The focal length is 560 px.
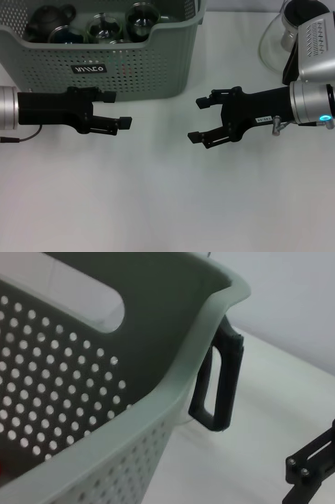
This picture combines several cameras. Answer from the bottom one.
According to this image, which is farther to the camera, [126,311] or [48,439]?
[48,439]

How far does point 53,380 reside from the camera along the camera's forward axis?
34.4 centimetres

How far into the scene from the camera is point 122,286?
12.14 inches

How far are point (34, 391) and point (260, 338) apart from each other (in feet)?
1.945

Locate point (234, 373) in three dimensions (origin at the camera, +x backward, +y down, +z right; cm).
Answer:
(-47.5, -0.4, 5.8)

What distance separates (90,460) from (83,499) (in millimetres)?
36

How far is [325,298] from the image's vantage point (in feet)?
2.739

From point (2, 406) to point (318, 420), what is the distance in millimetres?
410

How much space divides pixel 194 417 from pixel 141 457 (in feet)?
0.882

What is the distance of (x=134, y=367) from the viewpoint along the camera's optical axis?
31.6 centimetres

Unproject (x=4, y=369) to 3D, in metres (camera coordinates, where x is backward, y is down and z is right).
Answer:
(-0.357, -0.005, -0.103)

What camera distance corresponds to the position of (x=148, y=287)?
0.300m

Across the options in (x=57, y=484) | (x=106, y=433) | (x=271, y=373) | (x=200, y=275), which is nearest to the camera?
(x=57, y=484)

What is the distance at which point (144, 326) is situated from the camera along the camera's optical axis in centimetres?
30.7

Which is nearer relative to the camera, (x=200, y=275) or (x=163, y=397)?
(x=163, y=397)

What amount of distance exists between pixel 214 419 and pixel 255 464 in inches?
2.43

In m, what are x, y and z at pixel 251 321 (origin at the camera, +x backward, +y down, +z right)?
(-0.889, -0.091, 0.136)

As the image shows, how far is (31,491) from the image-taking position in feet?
0.456

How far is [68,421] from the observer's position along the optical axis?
1.139 feet

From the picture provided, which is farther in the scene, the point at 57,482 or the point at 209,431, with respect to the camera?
the point at 209,431

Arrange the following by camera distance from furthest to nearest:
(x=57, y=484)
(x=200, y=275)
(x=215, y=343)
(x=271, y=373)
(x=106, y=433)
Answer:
(x=271, y=373)
(x=215, y=343)
(x=200, y=275)
(x=106, y=433)
(x=57, y=484)

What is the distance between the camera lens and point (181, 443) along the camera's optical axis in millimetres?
504

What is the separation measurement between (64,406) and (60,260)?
88 millimetres
